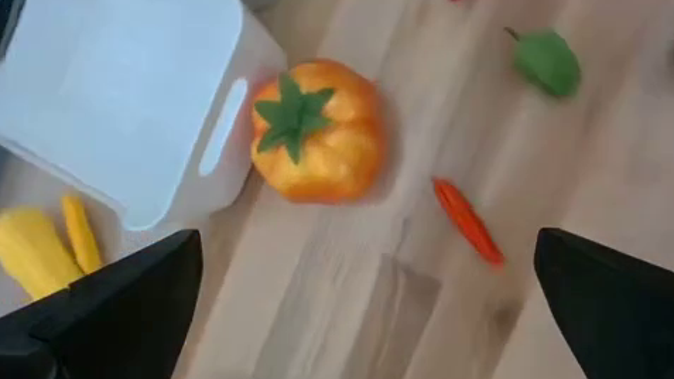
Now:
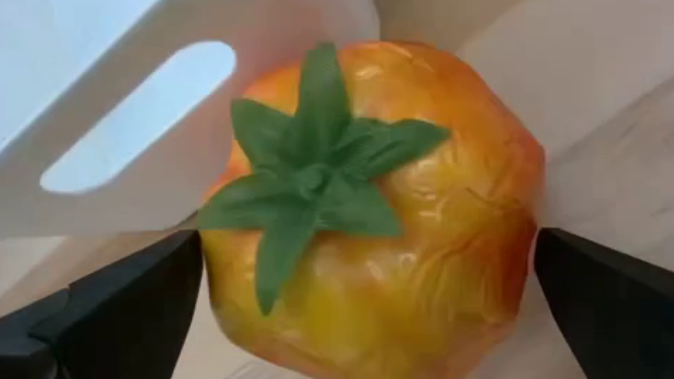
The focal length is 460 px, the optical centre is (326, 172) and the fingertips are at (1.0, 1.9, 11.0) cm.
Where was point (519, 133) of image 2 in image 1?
[360, 79]
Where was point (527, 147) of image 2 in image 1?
[364, 83]
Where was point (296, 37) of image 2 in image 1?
[263, 70]
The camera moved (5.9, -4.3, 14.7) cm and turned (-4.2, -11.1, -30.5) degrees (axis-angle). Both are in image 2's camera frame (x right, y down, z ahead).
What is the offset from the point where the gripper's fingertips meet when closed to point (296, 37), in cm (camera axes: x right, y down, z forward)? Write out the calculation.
Same point in image 1: (263, 70)
Lens distortion: small
Corrected for the turn = (263, 70) rotated by (4.2, 11.1, 30.5) degrees = (419, 40)
Shift in x = 419 - 296 = 123 px
Pixels from centre = 419 - 326 = 93 px
Depth = (focal length * move right - pixels from centre * move ahead) / shift = (460 * 5.9 - 93 * 14.7) / 123 = (2714 - 1367.1) / 123 = 1346.9 / 123 = 11.0 cm
Right of the camera = (x - centre x) * depth / focal length = (296 - 326) * 11.0 / 460 = -0.7 cm
Down from the camera = (y - centre y) * depth / focal length = (37 - 172) * 11.0 / 460 = -3.2 cm
From the fingertips = (right, down, depth) - fingertips = (-0.7, -3.2, 11.0) - (1.0, 1.9, 11.0) = (-1.7, -5.1, 0.0) cm
Is that point where the fingertips would close? no
